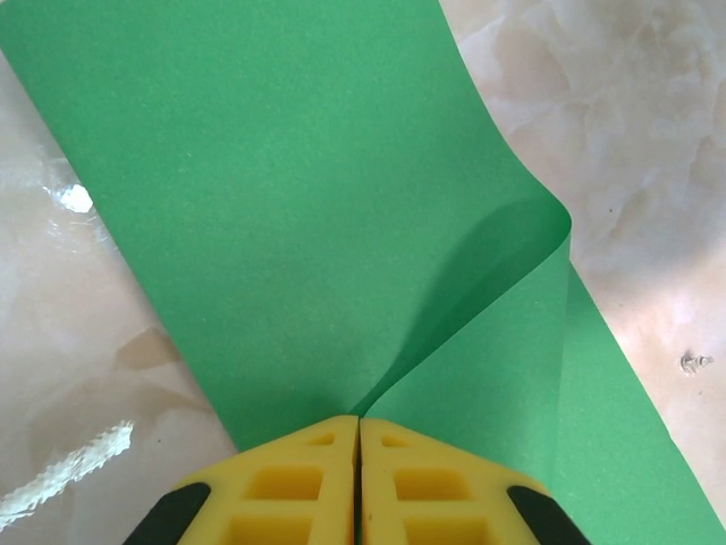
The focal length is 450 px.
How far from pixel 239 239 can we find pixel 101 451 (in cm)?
4.7

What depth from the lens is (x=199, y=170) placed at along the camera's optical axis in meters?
0.092

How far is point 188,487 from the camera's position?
0.063 metres

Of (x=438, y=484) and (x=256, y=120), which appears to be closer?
(x=438, y=484)

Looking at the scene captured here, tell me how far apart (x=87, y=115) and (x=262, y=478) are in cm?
7.6

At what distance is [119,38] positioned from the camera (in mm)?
90

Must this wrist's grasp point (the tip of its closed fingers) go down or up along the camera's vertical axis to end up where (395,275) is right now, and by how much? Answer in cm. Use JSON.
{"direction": "up", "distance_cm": 3.5}

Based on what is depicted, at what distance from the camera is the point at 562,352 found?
11.3cm

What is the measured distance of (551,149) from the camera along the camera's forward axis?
0.401 feet

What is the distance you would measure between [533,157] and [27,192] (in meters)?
0.117

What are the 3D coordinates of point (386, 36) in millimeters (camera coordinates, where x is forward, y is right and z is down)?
(111, 8, -60)

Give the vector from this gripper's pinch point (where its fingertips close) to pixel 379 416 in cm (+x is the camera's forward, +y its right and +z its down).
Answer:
(0.2, 0.4, -0.4)

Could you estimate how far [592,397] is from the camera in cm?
11.4

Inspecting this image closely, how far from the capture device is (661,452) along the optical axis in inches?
4.61

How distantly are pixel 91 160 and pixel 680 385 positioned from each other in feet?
0.514

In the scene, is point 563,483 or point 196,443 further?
point 563,483

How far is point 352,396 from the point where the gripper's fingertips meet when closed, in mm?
9

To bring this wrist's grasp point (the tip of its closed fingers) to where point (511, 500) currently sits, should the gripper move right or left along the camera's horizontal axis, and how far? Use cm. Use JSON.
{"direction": "right", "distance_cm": 2.0}

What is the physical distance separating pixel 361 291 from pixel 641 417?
0.084 metres

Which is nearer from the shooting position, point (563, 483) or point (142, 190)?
point (142, 190)

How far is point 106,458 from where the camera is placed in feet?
0.266

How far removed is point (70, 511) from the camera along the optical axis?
78 millimetres

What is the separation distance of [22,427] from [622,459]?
0.134m

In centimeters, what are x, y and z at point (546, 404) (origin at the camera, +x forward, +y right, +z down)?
(10.9, 4.7, 3.1)

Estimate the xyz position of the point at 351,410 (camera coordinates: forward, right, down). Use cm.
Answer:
(9.5, -0.1, 2.9)
